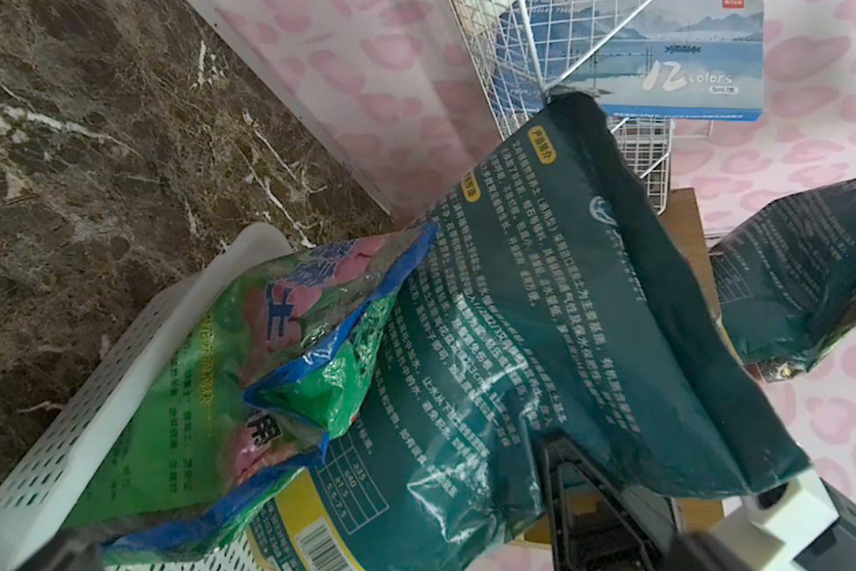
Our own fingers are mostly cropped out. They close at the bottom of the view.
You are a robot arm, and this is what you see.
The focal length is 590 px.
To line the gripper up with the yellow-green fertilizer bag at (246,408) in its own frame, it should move 0.069 m left and 0.125 m down.
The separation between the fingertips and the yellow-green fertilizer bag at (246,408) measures 0.219 m.
